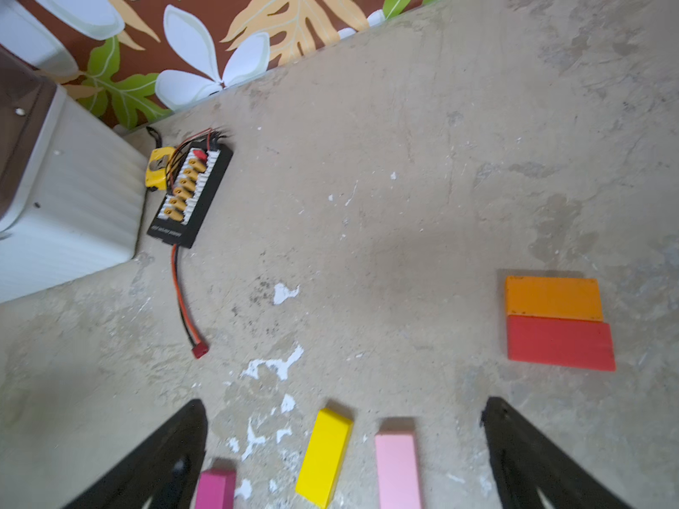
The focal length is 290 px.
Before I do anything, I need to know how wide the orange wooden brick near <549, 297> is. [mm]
~27 mm

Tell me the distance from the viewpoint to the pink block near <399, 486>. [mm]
~206 mm

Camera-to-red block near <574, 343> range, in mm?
~195 mm

